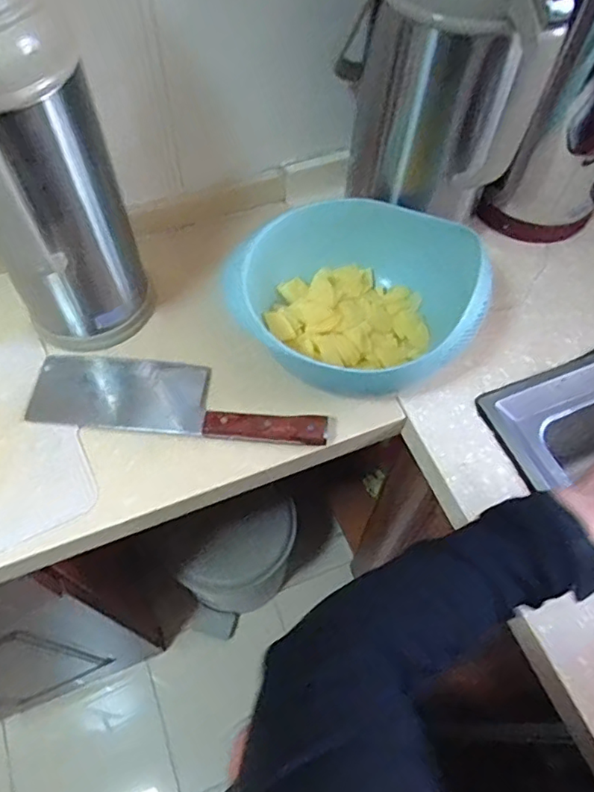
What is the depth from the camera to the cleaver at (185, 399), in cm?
57.9
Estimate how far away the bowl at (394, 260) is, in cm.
56.5
